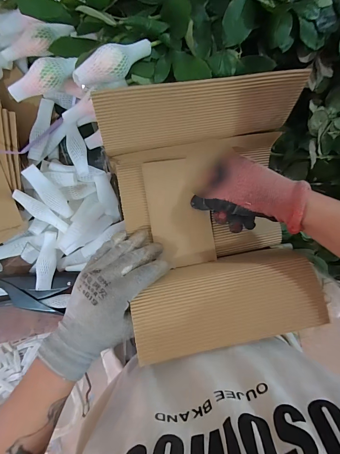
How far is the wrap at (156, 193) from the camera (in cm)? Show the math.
Opposite edges: (199, 81), (242, 343)
Physical size ≈ 30.2 cm
Apparent size = √((242 - 199)² + (343 - 81)²) = 266 px
Focal length ≈ 270 px
Distance = focal length · physical size / apparent size = 270 · 30.2 / 266 = 30.7 cm
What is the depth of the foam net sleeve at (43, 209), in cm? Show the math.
Opposite edges: (13, 192), (66, 230)
Physical size ≈ 9.7 cm
Apparent size = √((66 - 13)² + (230 - 192)²) = 65 px
Distance = focal length · physical size / apparent size = 270 · 9.7 / 65 = 40.3 cm
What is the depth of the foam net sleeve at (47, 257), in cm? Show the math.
Opposite edges: (53, 232), (39, 290)
Physical size ≈ 9.3 cm
Apparent size = √((53 - 39)² + (290 - 232)²) = 60 px
Distance = focal length · physical size / apparent size = 270 · 9.3 / 60 = 41.9 cm
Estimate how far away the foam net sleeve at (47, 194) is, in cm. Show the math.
Opposite edges: (28, 167), (69, 217)
Physical size ≈ 9.7 cm
Apparent size = √((69 - 28)² + (217 - 167)²) = 65 px
Distance = focal length · physical size / apparent size = 270 · 9.7 / 65 = 40.3 cm
